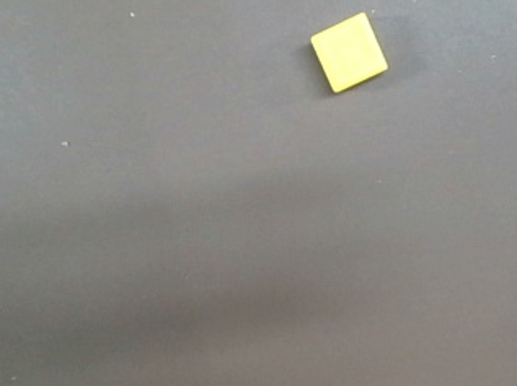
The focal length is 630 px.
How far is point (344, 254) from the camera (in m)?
0.61
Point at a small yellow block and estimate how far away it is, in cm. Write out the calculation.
Position in the image: (346, 48)
Edges: (337, 25), (362, 80)
Size in pixels = sqrt((362 - 337)**2 + (80 - 25)**2) = 60 px
Actual size ~ 4.8 cm
Distance = focal length * actual size / size in pixels = 630 * 4.8 / 60 = 50.4 cm
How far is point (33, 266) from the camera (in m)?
0.62
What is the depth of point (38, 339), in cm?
64.5
